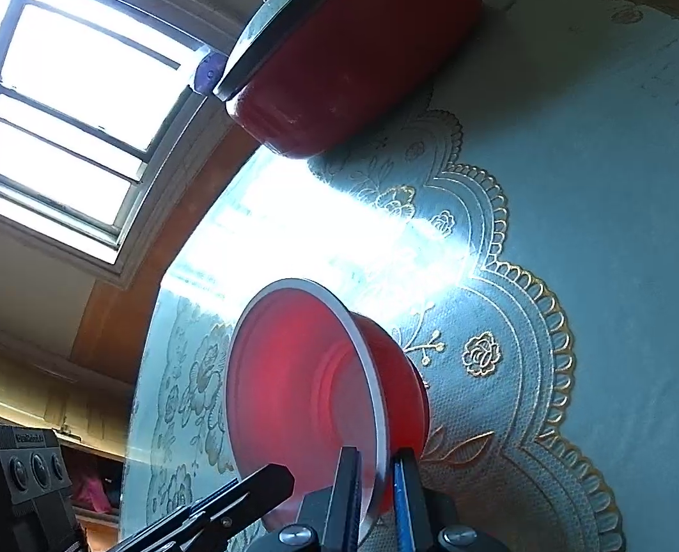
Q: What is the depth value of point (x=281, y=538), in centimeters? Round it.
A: The depth is 7 cm.
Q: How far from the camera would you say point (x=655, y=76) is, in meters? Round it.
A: Maybe 0.15 m.
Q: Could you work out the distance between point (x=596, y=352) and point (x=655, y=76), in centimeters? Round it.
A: 18 cm or so.
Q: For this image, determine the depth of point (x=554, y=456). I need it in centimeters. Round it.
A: I'd estimate 12 cm.
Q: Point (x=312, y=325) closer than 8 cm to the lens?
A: no
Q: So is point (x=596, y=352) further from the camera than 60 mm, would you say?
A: yes
